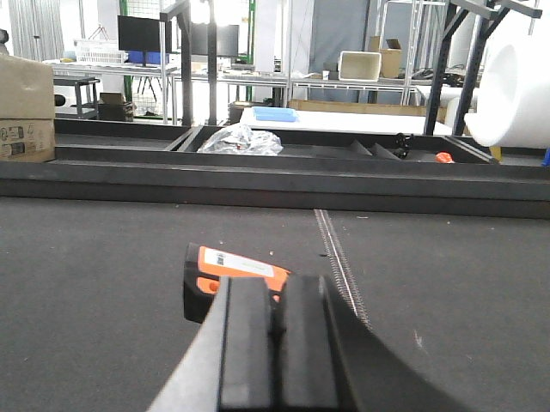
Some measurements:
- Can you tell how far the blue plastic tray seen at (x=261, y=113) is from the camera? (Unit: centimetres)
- It's roughly 230.5 cm from the lens.
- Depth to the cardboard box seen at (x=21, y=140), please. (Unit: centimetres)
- Around 99.1 cm.
